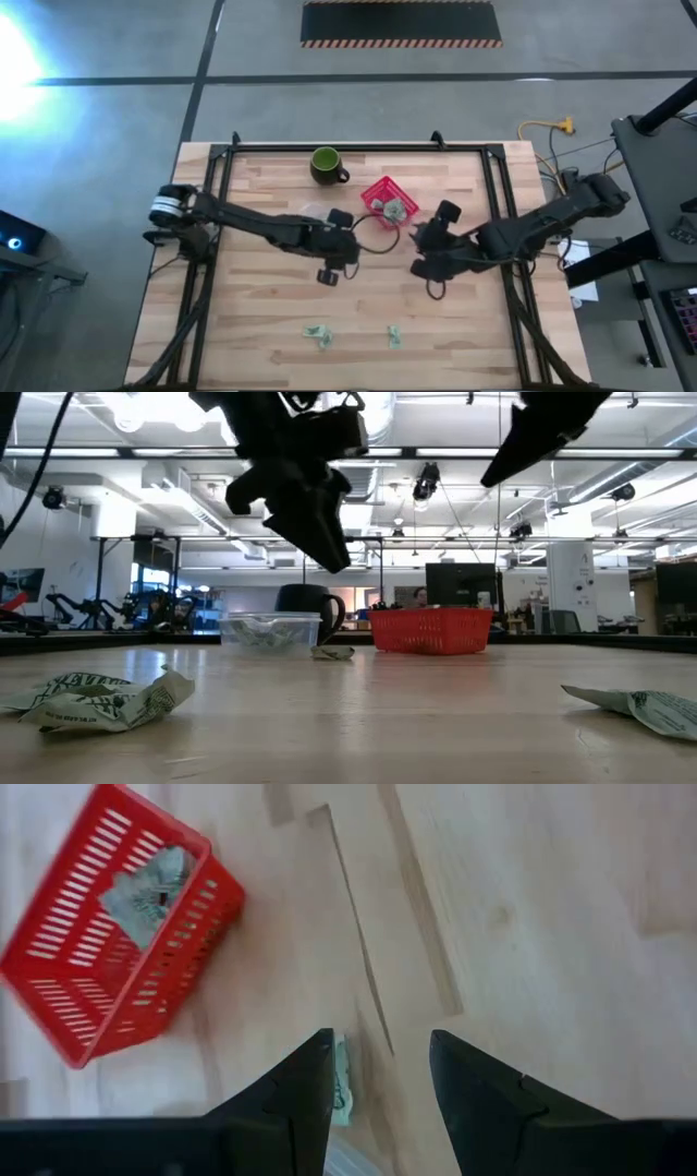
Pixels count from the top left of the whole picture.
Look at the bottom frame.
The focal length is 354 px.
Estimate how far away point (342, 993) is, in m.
0.213
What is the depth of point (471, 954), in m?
0.191
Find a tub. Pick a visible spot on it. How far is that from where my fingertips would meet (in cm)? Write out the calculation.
Where the fingertips would meet: pixel (384, 1045), depth ≈ 11.0 cm
Tub: pixel (115, 969), depth ≈ 27.3 cm
Ahead = object depth − fingertip depth = 27.3 − 11.0 = 16.3 cm
Right of the fingertips ≈ -19.5 cm
Down from the fingertips ≈ -3.0 cm
Distance = √(ahead² + right² + down²) = √(16.3² + (-19.5)² + (-3.0)²) = 25.6 cm
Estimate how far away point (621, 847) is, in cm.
17.4
